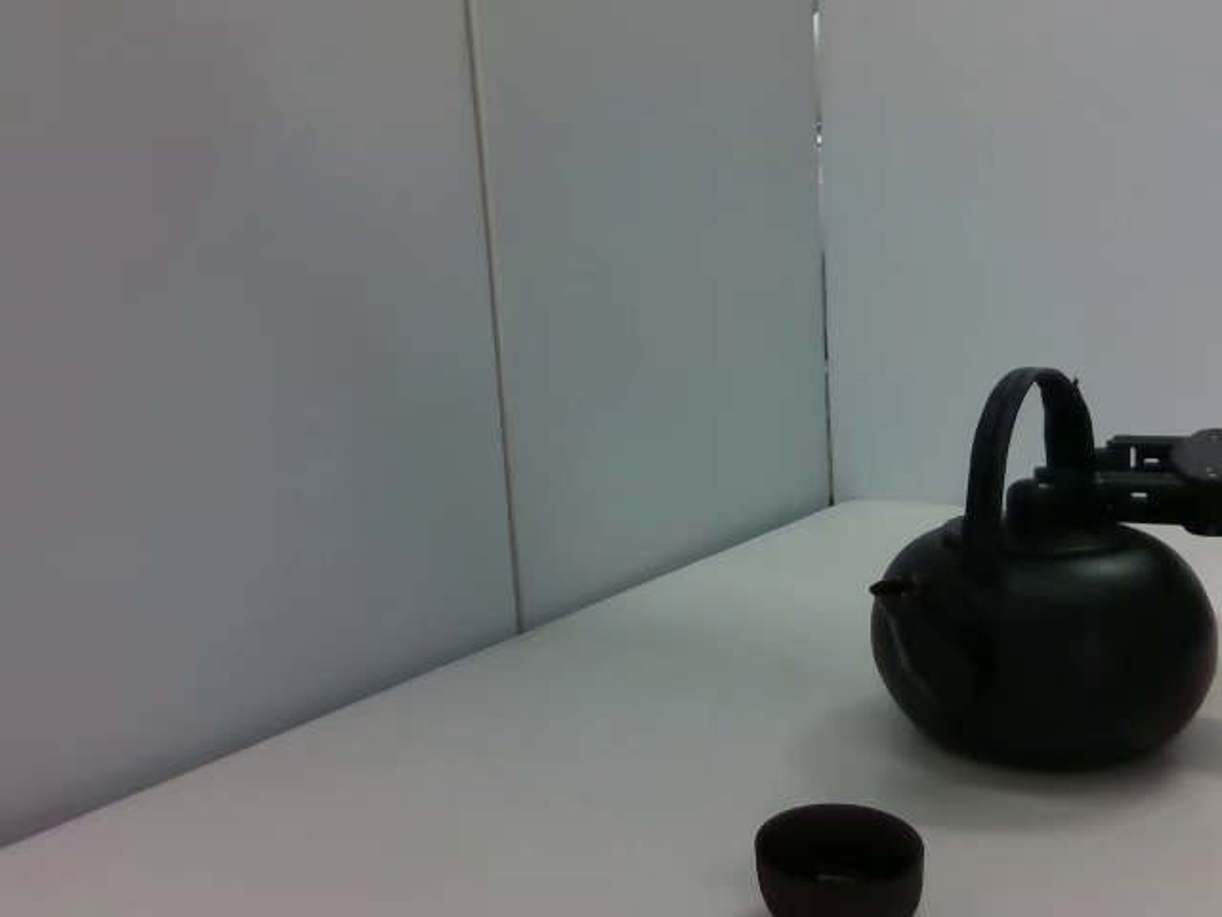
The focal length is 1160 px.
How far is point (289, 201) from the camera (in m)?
0.550
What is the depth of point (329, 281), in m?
0.571
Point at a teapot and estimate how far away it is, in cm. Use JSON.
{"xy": [1041, 640], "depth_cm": 43.3}
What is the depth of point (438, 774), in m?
0.501
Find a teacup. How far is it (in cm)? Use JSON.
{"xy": [839, 862], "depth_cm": 38.5}
